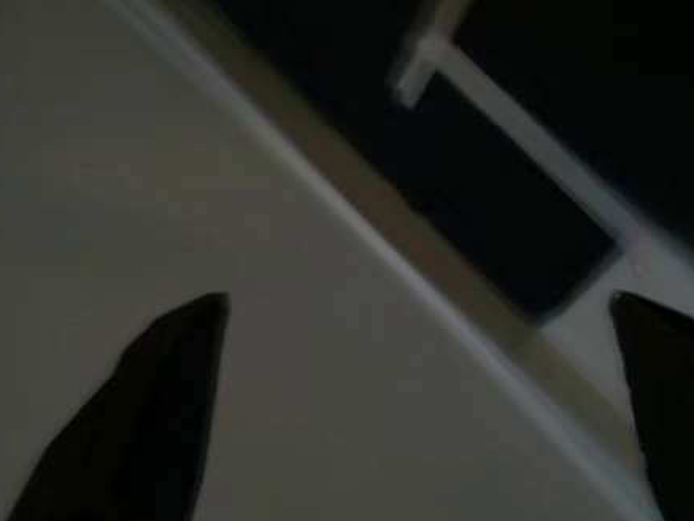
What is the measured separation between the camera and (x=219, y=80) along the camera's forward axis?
2.761 feet

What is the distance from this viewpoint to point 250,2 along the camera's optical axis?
33.66 inches

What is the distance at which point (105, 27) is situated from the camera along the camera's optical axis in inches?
33.19

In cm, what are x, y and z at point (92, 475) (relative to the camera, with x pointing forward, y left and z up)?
(7.0, 2.6, -2.2)

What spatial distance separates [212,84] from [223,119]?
58mm

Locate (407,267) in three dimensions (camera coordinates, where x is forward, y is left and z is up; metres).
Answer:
(0.772, -0.073, -0.008)

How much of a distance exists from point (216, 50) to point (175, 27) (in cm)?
6.7

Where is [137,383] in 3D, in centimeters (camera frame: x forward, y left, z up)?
(8.0, 2.5, -1.5)

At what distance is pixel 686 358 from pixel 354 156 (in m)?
0.76

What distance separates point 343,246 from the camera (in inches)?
30.12

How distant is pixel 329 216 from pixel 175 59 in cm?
29.3

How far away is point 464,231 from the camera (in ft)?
2.55

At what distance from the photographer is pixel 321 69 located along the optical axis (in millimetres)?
818

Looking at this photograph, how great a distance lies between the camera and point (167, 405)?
82 mm

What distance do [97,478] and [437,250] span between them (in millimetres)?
736

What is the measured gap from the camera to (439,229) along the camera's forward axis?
0.80 metres

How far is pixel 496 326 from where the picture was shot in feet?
2.46
